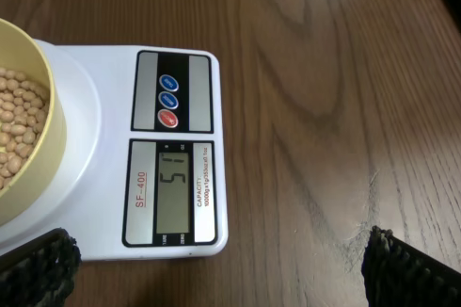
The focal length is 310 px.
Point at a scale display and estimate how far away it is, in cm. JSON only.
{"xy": [170, 198], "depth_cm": 19.1}
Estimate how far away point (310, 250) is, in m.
0.20
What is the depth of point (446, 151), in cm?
23.7
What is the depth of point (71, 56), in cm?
20.9
